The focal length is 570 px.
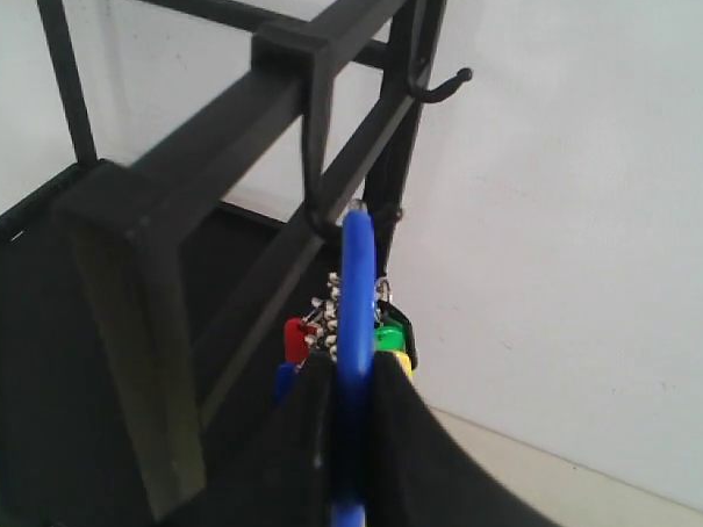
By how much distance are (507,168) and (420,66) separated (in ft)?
0.331

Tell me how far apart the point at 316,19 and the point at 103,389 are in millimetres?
227

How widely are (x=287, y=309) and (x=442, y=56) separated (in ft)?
0.537

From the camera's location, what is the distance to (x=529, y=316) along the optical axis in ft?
1.290

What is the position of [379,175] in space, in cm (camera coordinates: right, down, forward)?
(1.5, -4.7, 30.1)

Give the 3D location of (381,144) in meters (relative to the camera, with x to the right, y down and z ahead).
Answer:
(0.011, -0.044, 0.211)

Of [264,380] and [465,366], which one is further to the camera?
[465,366]

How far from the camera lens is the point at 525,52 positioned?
27.9 cm

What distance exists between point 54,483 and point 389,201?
0.206 metres

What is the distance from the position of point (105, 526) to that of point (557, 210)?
10.84 inches

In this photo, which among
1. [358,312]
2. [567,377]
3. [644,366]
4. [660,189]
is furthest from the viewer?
[567,377]

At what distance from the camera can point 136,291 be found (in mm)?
81

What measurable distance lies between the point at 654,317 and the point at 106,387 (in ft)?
1.040

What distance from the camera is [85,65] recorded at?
379 mm

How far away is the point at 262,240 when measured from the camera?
1.229 feet

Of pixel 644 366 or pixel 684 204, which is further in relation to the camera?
pixel 644 366

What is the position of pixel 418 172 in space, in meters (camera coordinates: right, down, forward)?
(0.041, -0.056, 0.347)

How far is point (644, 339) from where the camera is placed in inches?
14.63

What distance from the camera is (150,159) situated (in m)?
0.086

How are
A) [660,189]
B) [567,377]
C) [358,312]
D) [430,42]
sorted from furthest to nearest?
1. [567,377]
2. [660,189]
3. [430,42]
4. [358,312]

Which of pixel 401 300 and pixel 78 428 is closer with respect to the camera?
pixel 78 428

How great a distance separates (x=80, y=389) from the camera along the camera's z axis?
11.29 inches

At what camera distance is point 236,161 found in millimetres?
96
